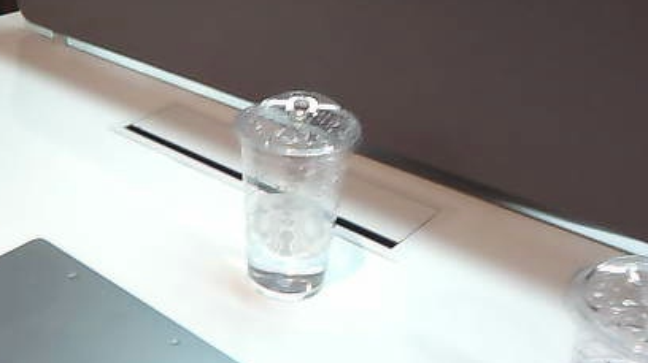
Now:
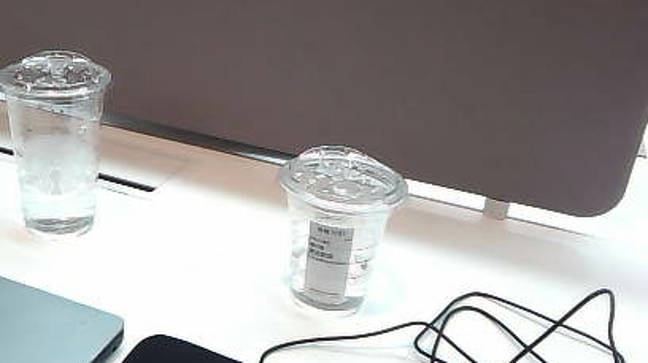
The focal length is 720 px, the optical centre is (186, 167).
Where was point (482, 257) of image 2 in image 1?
out of view
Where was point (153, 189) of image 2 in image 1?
[394, 244]
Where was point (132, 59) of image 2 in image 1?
[384, 84]
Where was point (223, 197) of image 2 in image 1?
[480, 266]
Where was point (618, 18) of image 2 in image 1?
out of view
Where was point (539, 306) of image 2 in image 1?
out of view
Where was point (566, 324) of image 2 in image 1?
out of view
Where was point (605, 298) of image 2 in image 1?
out of view
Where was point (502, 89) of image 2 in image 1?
out of view
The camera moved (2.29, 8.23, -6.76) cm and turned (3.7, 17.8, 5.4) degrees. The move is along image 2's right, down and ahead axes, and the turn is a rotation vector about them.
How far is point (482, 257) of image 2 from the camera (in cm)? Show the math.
Same point in image 1: out of view, so can't triangulate
Depth by eye ≈ 65.1 cm
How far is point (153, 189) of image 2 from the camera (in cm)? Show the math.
Same point in image 1: (394, 244)
Lens distortion: small
Without the rotation = (394, 244) rotated by (-3.7, -17.8, -5.4) degrees = (174, 279)
Disparity in y = 279 − 189 = 90 px
Pixels from centre = 279 − 167 = 112 px
Depth = (focal length × move down − pixels from centre × move ahead) / disparity = (720 × 8.23 − 112 × (-6.76)) / 90 = (5925.6 − (-757.12)) / 90 = 6682.72 / 90 = 74.3 cm
